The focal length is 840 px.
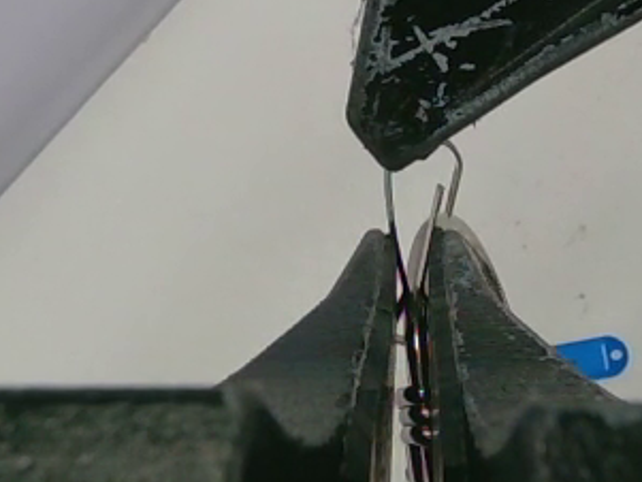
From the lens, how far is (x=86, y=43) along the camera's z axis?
0.765 m

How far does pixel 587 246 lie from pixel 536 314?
4.9cm

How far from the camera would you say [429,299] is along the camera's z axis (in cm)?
11.0

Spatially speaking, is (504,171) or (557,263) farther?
(504,171)

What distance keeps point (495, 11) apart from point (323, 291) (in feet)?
1.381

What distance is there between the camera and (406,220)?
532mm

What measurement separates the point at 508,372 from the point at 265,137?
1.831ft

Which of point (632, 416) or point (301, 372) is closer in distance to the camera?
point (632, 416)

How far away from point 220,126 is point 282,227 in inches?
4.92

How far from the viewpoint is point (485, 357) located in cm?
8.9

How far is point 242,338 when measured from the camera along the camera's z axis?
550 millimetres

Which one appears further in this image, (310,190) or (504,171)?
(310,190)

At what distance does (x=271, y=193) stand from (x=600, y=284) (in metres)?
0.247

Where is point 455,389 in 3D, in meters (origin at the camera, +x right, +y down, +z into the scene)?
(0.013, 0.014, 0.080)

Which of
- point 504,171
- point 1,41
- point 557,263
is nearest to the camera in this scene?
point 557,263

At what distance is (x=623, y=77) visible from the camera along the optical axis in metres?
0.504

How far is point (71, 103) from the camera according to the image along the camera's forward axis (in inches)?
30.75

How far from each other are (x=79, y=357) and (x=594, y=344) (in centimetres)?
35.6

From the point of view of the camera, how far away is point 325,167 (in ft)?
1.925

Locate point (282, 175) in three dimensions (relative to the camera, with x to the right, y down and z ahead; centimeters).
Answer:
(-2.6, -4.7, 60.3)

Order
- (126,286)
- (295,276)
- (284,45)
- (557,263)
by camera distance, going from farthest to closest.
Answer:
1. (284,45)
2. (126,286)
3. (295,276)
4. (557,263)

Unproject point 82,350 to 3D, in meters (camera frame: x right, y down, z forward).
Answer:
(-0.163, 0.074, 0.613)

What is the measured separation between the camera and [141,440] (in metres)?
0.035
